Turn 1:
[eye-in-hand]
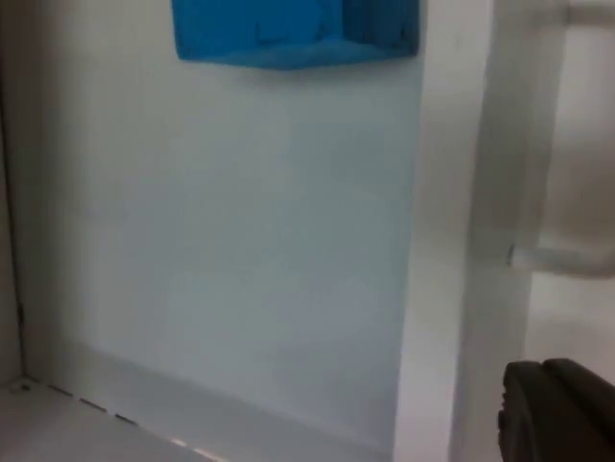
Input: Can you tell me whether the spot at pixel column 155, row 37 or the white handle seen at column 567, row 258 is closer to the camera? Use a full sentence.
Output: For the spot at pixel column 155, row 37 versus the white handle seen at column 567, row 258, closer to the camera is the white handle seen at column 567, row 258.
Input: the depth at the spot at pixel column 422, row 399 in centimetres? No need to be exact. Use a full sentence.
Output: The spot at pixel column 422, row 399 sits 13 centimetres from the camera.
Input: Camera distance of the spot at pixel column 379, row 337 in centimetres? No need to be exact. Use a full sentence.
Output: Looking through the camera, the spot at pixel column 379, row 337 is about 21 centimetres away.
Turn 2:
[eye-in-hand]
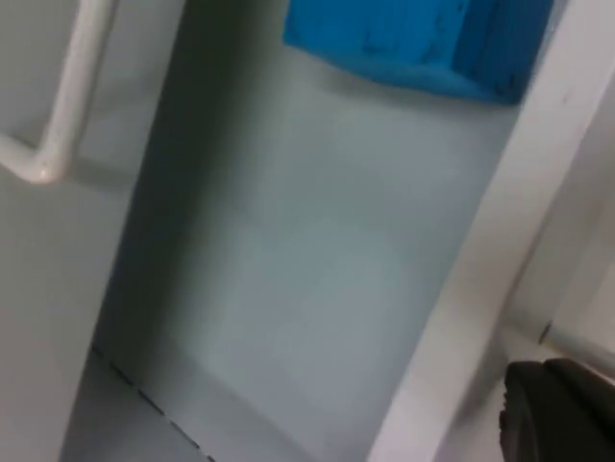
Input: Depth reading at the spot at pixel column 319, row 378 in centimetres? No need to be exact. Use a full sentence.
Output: From the lens, the spot at pixel column 319, row 378 is about 24 centimetres away.
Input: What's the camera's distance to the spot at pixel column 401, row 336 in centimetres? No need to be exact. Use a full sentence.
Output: The distance from the camera to the spot at pixel column 401, row 336 is 22 centimetres.
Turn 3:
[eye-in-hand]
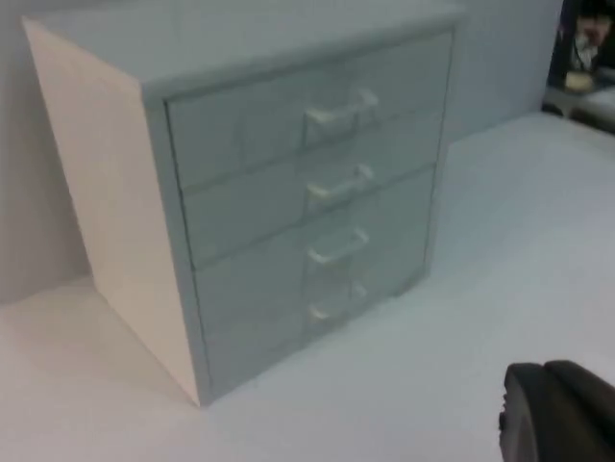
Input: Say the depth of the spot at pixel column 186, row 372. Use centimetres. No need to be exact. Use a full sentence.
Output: Seen from the camera, the spot at pixel column 186, row 372 lies at a depth of 57 centimetres.
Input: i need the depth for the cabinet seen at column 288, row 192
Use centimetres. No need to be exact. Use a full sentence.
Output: Looking through the camera, the cabinet seen at column 288, row 192 is about 53 centimetres away.
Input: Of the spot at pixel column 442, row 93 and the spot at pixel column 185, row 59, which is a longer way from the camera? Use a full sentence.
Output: From the camera's viewpoint, the farther of the spot at pixel column 442, row 93 and the spot at pixel column 185, row 59 is the spot at pixel column 442, row 93.
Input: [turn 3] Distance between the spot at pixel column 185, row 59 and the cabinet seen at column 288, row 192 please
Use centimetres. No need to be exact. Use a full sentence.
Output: The spot at pixel column 185, row 59 and the cabinet seen at column 288, row 192 sit about 15 centimetres from each other.
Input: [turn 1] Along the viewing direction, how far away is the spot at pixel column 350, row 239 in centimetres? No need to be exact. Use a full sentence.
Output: The spot at pixel column 350, row 239 lies at roughly 21 centimetres from the camera.
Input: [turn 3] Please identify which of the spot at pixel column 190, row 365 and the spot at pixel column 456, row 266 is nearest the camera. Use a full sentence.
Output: Between the spot at pixel column 456, row 266 and the spot at pixel column 190, row 365, the nearer to the camera turns out to be the spot at pixel column 190, row 365.
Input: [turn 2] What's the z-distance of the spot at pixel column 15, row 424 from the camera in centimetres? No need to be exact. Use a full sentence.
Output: The z-distance from the camera to the spot at pixel column 15, row 424 is 16 centimetres.
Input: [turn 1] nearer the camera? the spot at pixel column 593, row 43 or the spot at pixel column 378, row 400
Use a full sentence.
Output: In the comparison between the spot at pixel column 593, row 43 and the spot at pixel column 378, row 400, the closer to the camera is the spot at pixel column 593, row 43.
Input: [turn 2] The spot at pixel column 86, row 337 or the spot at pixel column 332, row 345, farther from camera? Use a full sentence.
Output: Given the spot at pixel column 86, row 337 and the spot at pixel column 332, row 345, the farther one from the lens is the spot at pixel column 332, row 345.
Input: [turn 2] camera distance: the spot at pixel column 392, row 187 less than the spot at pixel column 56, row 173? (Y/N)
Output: N
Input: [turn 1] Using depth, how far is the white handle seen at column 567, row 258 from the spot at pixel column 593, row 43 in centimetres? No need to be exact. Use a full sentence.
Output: A straight line from the white handle seen at column 567, row 258 to the spot at pixel column 593, row 43 would be 6 centimetres long.
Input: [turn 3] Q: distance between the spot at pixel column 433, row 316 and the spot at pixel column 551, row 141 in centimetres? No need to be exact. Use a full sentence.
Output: A string stretched from the spot at pixel column 433, row 316 to the spot at pixel column 551, row 141 would measure 60 centimetres.
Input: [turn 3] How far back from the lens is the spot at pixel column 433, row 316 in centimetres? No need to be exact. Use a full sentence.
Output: The distance from the camera to the spot at pixel column 433, row 316 is 71 centimetres.
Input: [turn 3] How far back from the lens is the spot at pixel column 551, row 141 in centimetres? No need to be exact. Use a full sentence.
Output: The spot at pixel column 551, row 141 lies at roughly 113 centimetres from the camera.
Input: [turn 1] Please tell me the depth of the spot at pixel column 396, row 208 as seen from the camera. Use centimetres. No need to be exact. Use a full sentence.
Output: The range from the camera to the spot at pixel column 396, row 208 is 20 centimetres.
